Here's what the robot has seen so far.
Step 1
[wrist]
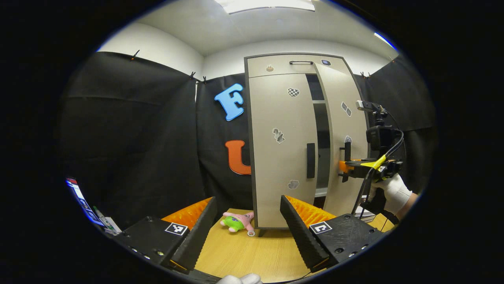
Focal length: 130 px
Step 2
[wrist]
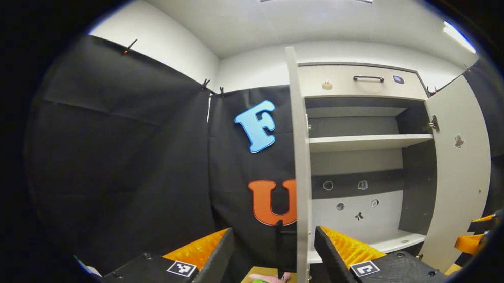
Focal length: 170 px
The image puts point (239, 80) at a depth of 1.360m.
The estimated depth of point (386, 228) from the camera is 0.397m.
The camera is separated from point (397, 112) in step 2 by 0.443m.
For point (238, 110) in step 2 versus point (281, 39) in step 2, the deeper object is point (281, 39) in step 2.
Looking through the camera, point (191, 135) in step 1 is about 0.890m away.
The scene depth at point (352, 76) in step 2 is 0.392m.
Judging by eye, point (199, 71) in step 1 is 1.258m from the camera.
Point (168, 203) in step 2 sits 0.647m from the camera.
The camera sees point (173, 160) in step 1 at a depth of 0.733m.
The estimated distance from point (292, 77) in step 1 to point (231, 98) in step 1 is 0.596m.
